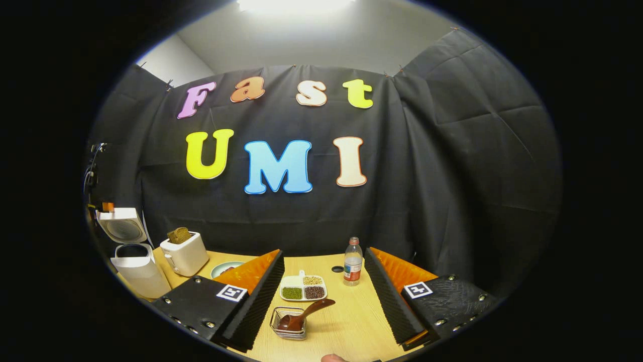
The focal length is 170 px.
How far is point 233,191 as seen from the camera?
2.501 feet

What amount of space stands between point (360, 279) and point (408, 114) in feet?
3.52

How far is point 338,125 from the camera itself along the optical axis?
2.836ft

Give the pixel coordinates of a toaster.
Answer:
(185, 254)

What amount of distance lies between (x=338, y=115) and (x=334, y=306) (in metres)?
1.01

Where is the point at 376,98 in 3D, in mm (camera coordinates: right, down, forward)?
(364, -663, 917)

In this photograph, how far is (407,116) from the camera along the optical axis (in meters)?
0.86

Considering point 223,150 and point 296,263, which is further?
point 223,150

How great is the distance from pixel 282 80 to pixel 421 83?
92.7 centimetres

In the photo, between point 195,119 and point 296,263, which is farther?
point 195,119

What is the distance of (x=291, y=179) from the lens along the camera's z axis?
0.81m

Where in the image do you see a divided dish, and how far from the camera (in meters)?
(303, 287), 0.438 meters

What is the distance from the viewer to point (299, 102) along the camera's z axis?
84.1 cm

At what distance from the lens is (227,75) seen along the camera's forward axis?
73.4 cm

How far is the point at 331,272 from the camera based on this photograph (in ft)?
1.80

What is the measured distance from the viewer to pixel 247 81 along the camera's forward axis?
77.2 centimetres

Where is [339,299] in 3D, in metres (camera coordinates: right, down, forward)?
(0.052, 0.406, 0.378)

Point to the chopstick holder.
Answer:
(291, 335)

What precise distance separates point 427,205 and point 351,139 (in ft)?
1.88

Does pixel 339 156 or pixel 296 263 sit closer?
pixel 296 263

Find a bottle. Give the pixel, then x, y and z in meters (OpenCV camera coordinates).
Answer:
(353, 262), at (0.096, 0.276, 0.444)
